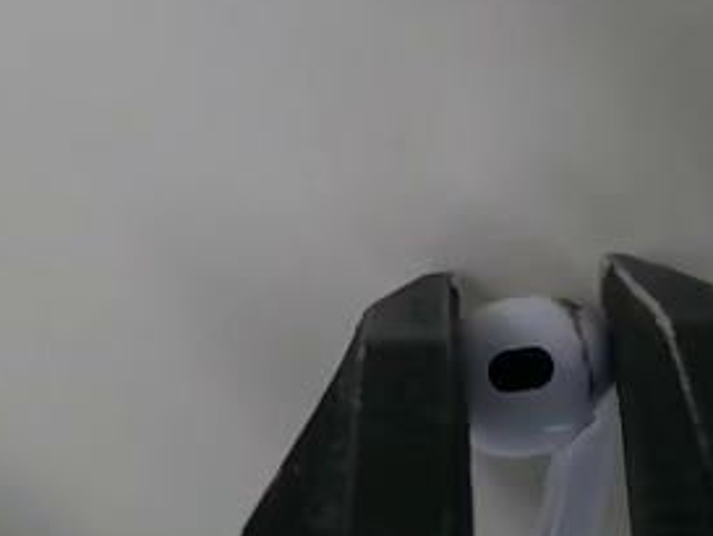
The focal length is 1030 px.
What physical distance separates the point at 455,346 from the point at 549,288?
0.090 ft

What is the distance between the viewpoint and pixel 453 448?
7.1 centimetres

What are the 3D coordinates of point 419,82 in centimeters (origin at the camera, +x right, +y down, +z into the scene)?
(0.6, -1.9, 10.1)

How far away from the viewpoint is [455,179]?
10.4 cm

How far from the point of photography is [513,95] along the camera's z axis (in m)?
0.100

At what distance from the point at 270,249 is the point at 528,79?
33mm

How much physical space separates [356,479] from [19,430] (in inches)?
2.89

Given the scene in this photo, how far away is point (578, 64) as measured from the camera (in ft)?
0.319

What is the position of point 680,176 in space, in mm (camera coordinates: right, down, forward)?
(32, -9, 98)

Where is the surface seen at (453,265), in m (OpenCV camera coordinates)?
(0.010, 0.000, 0.107)

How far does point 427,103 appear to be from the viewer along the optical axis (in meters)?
0.102

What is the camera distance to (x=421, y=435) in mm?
72

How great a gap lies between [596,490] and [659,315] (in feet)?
0.094

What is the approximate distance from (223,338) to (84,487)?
0.101 ft

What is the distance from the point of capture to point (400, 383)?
7.7 centimetres

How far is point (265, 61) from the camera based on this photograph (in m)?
0.104

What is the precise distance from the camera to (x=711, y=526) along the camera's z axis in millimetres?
65

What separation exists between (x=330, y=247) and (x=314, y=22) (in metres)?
0.024
